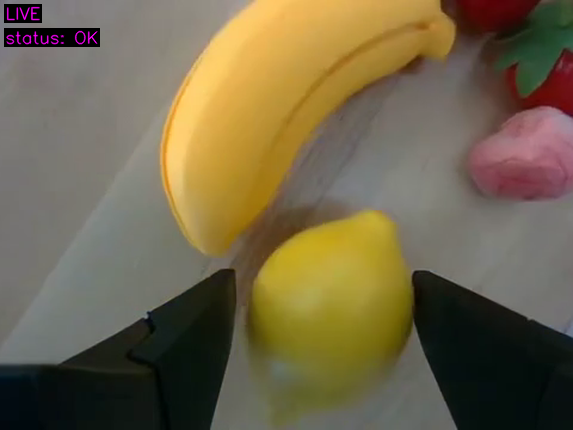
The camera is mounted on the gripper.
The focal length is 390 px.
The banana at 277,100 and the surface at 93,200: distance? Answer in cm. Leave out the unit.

6.6

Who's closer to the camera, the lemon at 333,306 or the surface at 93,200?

lemon at 333,306

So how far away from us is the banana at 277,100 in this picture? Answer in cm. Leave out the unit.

9.3

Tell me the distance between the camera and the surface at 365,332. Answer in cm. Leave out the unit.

9.3

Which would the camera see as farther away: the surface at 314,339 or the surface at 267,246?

surface at 267,246

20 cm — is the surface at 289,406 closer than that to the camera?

yes

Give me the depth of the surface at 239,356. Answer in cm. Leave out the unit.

12.7

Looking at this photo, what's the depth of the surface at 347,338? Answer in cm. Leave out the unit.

9.3

